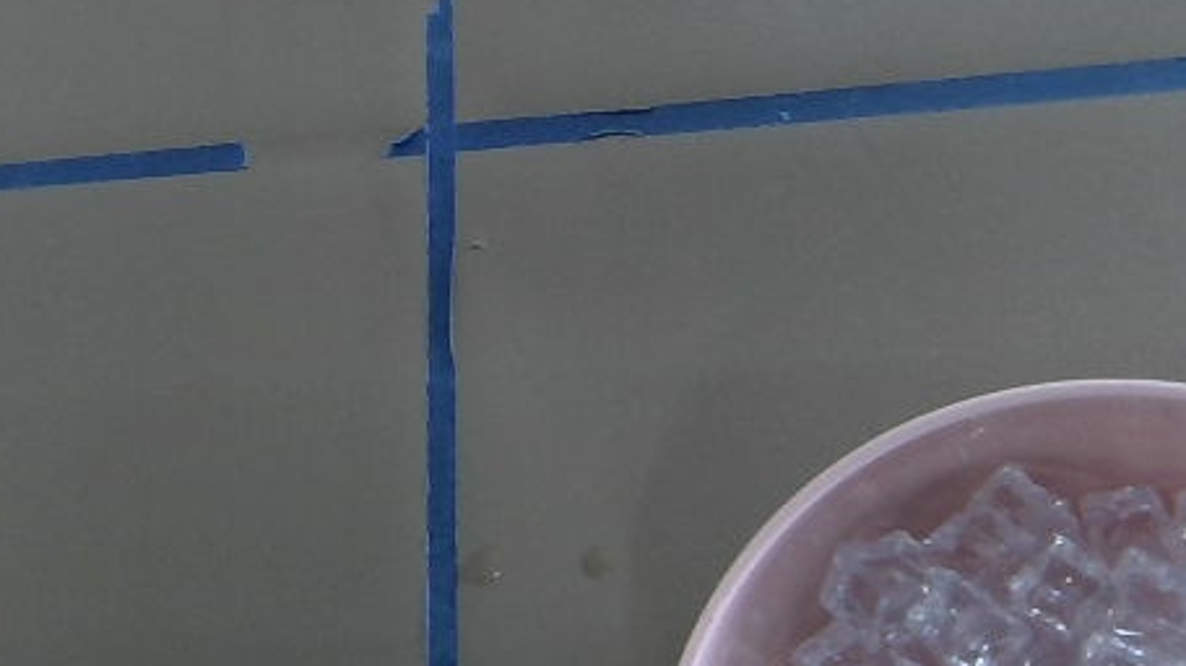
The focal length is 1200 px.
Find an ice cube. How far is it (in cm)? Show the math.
Position in the image: (1124, 521)
Edges: (1086, 531), (1168, 516)
Apparent span = sqrt((1168 - 1086)^2 + (531 - 516)^2) = 83 px
Real span: about 2.0 cm
Depth = focal length * real span / apparent span = 1200 * 2.0 / 83 = 28.9 cm
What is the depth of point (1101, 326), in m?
0.349
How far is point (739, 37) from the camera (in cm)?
39.4
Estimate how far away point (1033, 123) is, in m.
0.366
